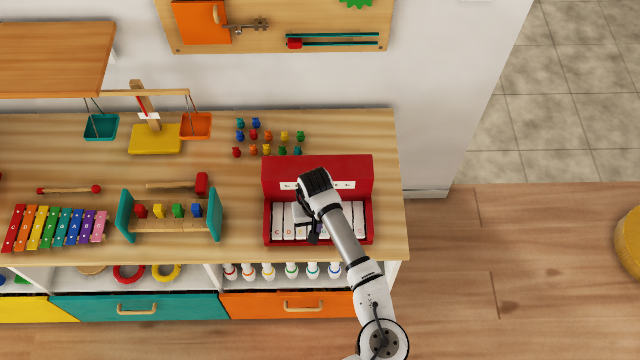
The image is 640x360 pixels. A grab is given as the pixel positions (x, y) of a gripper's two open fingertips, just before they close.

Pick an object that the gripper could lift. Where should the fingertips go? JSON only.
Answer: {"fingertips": [[202, 208], [225, 211]]}

